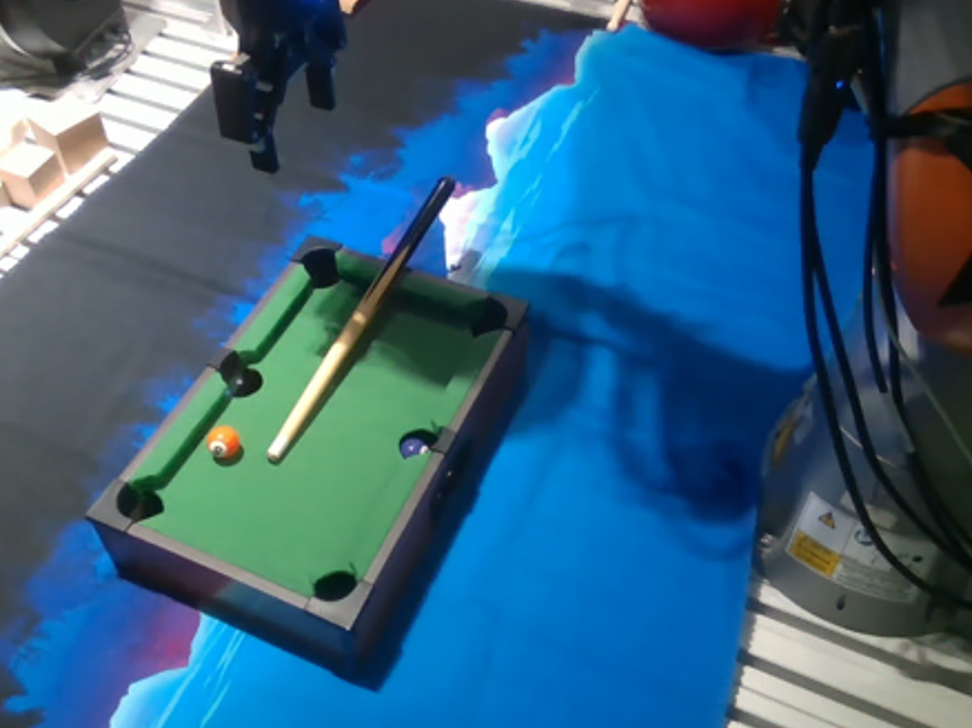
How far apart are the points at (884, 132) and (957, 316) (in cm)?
9.9
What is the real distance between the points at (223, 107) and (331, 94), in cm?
12.9
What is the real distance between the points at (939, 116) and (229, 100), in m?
0.46
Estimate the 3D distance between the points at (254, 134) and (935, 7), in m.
0.46
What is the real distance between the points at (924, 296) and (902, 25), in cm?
13.2
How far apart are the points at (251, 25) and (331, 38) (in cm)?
12.0
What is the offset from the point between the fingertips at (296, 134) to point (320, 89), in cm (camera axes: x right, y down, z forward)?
1.8, -3.9, 1.3
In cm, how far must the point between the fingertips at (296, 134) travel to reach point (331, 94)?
4.6
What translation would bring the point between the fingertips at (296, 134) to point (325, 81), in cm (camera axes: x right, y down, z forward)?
2.3, -4.4, 0.4
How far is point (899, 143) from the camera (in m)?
0.50
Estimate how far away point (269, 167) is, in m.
0.80
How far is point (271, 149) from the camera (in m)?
0.78
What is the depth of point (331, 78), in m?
0.83
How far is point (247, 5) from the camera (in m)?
0.70
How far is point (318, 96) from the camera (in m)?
0.85
